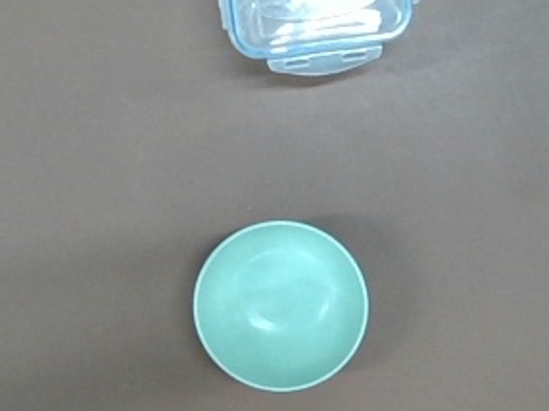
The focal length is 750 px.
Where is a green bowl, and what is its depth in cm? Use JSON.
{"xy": [279, 300], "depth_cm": 61.0}
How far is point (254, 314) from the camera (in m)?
0.609
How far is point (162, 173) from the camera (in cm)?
60.6
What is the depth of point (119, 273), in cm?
61.7
